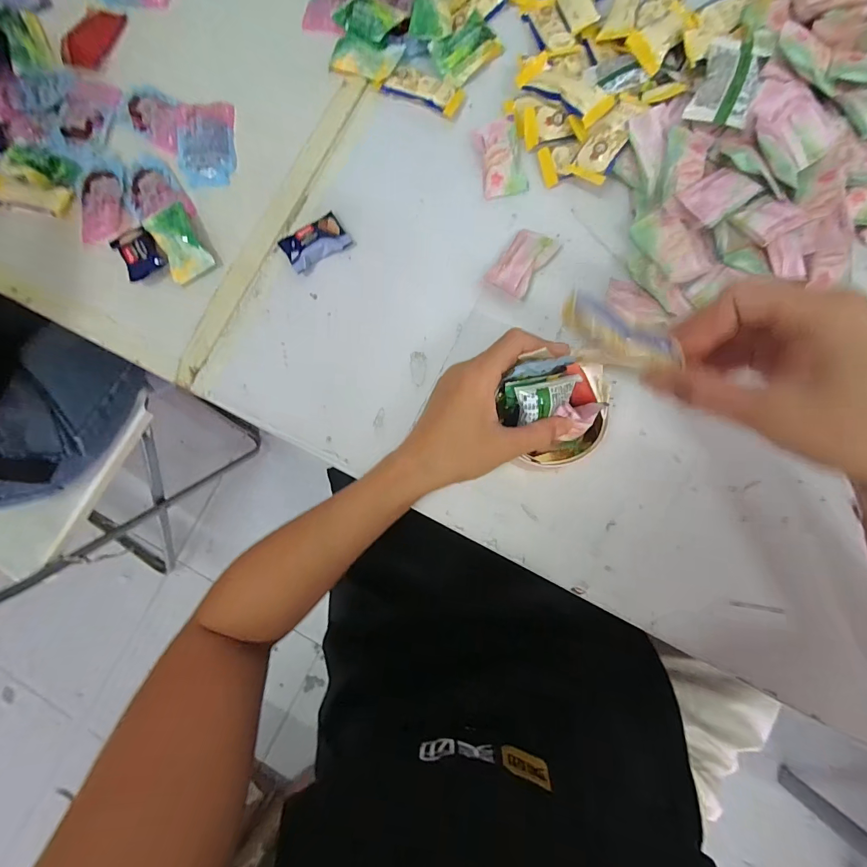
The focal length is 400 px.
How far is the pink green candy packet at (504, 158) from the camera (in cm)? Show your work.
Endpoints: (493, 121), (508, 196)
True span ≈ 6.8 cm
Span in the image = √((508 - 493)² + (196 - 121)²) = 76 px
Depth = focal length · true span / span in the image = 400 · 6.8 / 76 = 35.8 cm
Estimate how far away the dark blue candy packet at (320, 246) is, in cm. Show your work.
Endpoints: (287, 259), (343, 226)
True span ≈ 5.6 cm
Span in the image = √((343 - 287)² + (259 - 226)²) = 65 px
Depth = focal length · true span / span in the image = 400 · 5.6 / 65 = 34.5 cm
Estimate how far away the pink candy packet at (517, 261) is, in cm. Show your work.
Endpoints: (544, 234), (501, 293)
True span ≈ 6.2 cm
Span in the image = √((544 - 501)² + (293 - 234)²) = 73 px
Depth = focal length · true span / span in the image = 400 · 6.2 / 73 = 34.0 cm
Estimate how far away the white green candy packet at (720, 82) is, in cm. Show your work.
Endpoints: (741, 41), (709, 124)
True span ≈ 6.9 cm
Span in the image = √((741 - 709)² + (124 - 41)²) = 89 px
Depth = focal length · true span / span in the image = 400 · 6.9 / 89 = 31.0 cm
